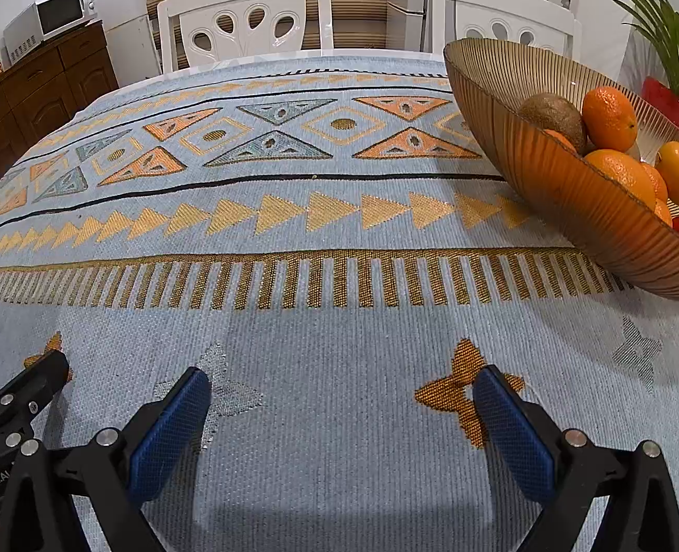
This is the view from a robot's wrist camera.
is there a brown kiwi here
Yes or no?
yes
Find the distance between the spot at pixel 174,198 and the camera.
17.8 cm
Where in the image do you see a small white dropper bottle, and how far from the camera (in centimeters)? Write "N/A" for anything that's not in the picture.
N/A
